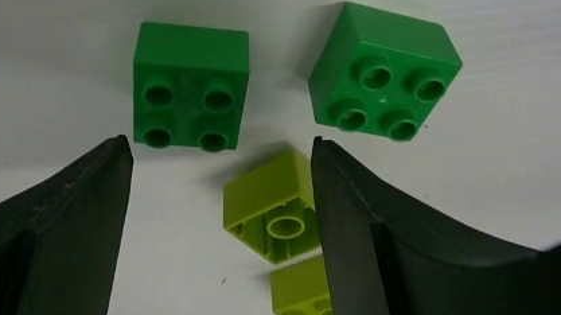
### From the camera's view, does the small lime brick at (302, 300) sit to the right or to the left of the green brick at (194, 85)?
right

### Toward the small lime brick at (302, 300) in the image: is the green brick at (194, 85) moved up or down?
down

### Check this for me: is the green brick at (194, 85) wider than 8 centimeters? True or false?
false

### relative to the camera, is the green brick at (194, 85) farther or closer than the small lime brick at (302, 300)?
closer

